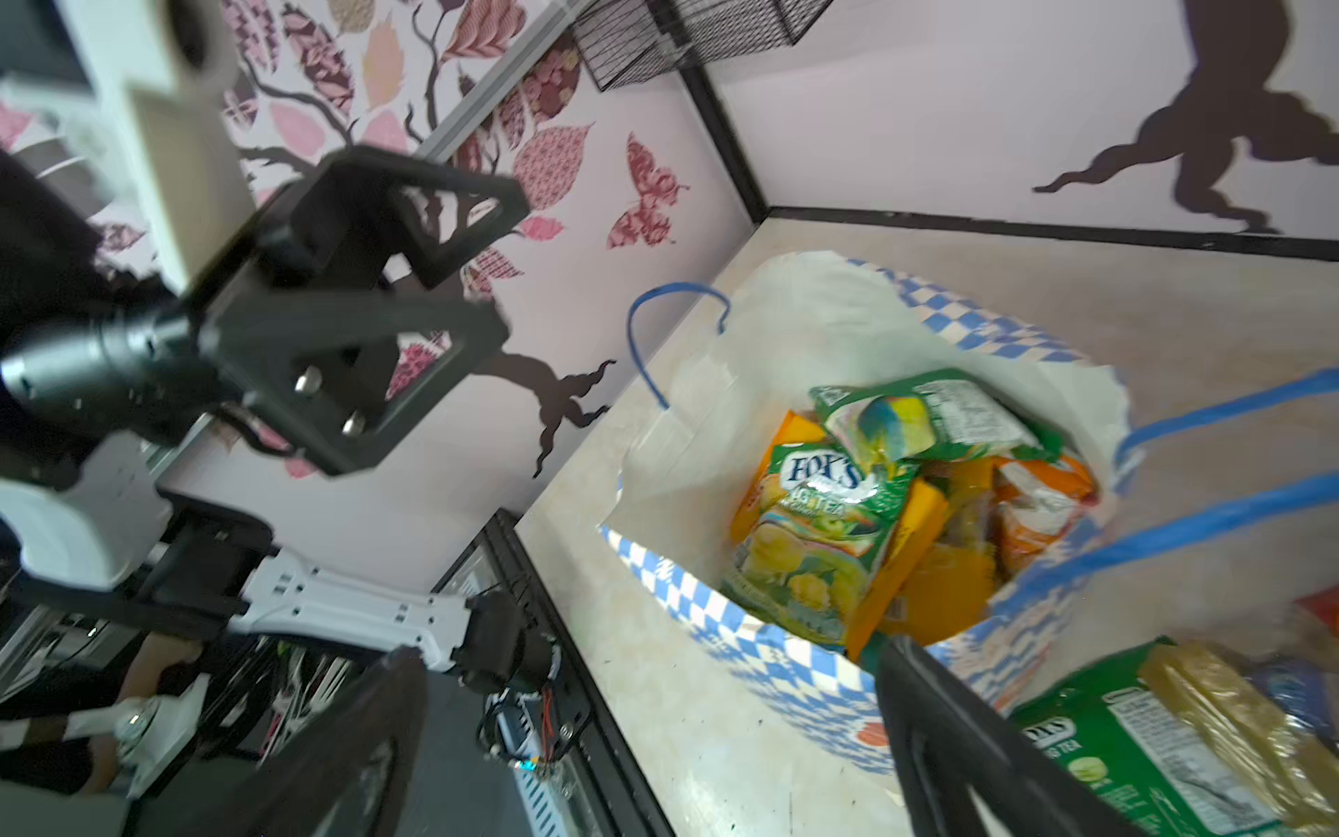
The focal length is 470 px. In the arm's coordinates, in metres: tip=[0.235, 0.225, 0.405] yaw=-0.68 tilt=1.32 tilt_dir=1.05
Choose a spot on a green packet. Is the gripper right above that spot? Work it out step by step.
Green packet: pixel (1130, 739)
Spot straight below the gripper: below the image
Gap right in the image ≈ 0.126 m
Gap up in the image ≈ 0.043 m
Image right, in the arm's axes = (cos(yaw), sin(yaw)) = (cos(-0.68), sin(-0.68)) = (0.778, -0.629)
Image up, in the arm's axes = (-sin(yaw), cos(yaw)) = (0.629, 0.778)
Move = gap right · image right + gap up · image up = 0.126 · (0.778, -0.629) + 0.043 · (0.629, 0.778) = (0.125, -0.046) m
Target = tip + move = (0.235, 0.225) + (0.125, -0.046) = (0.360, 0.179) m
Distance to move = √(0.125² + (-0.046)²) = 0.133 m
Lined up (within 0.02 m)? 0.133 ≥ 0.02, so no
